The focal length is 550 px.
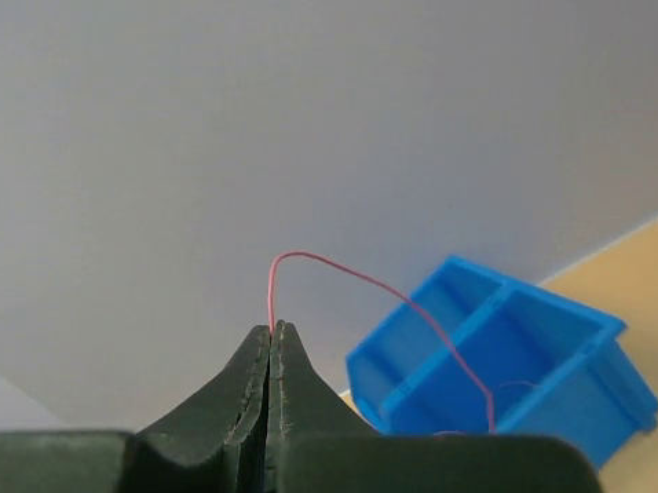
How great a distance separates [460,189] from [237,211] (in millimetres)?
295

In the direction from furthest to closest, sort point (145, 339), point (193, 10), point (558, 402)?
point (145, 339), point (193, 10), point (558, 402)

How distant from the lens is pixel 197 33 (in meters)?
0.629

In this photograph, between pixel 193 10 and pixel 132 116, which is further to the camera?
pixel 132 116

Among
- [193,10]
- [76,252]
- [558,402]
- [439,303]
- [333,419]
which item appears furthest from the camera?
[76,252]

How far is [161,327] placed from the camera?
0.858 metres

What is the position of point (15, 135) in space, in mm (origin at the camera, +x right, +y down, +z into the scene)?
(-420, -149, 704)

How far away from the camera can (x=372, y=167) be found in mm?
699

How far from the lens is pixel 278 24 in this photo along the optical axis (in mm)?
621

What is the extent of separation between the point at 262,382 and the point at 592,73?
2.108ft

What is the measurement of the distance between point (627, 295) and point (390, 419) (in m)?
0.302

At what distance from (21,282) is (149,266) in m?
0.228

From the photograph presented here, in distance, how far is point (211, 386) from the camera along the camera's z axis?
9.7cm

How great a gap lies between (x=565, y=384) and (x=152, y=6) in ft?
1.890

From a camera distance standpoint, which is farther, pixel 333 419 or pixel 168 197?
pixel 168 197

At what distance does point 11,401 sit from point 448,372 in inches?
29.95

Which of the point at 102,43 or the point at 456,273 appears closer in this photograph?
the point at 102,43

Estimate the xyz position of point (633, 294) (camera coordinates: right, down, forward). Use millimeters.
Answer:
(338, 53, 621)

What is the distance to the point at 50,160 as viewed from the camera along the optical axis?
72.1 cm

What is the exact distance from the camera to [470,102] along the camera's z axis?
65.0cm

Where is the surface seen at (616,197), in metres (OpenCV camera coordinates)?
(0.353, -0.060, 0.693)

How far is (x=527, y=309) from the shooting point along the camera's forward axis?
1.927 ft

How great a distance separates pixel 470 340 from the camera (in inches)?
22.89
